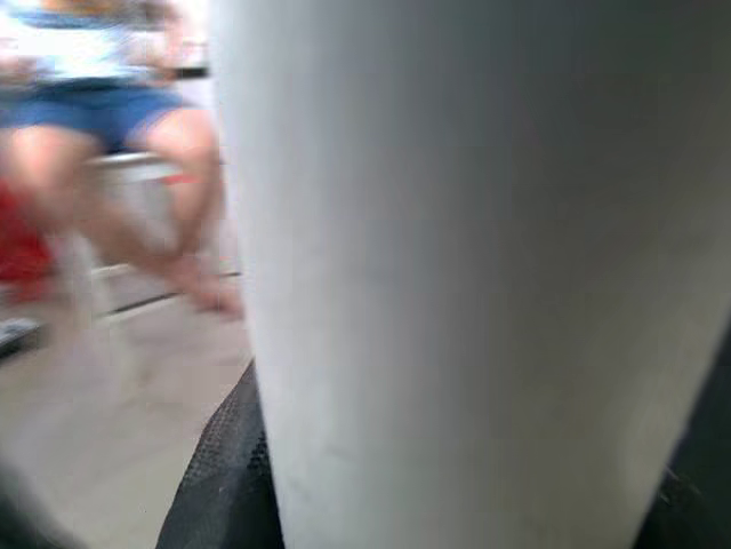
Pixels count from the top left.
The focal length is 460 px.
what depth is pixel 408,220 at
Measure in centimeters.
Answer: I'd estimate 4.7 cm.
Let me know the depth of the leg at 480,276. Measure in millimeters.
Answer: It's 47 mm away.
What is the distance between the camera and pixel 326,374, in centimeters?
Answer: The camera is 5.7 cm from pixel 326,374.
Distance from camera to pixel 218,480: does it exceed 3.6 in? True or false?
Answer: False.
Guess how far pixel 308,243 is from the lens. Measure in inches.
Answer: Roughly 2.1 in.
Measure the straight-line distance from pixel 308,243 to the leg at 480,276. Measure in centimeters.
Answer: I'd say 1.9 cm.
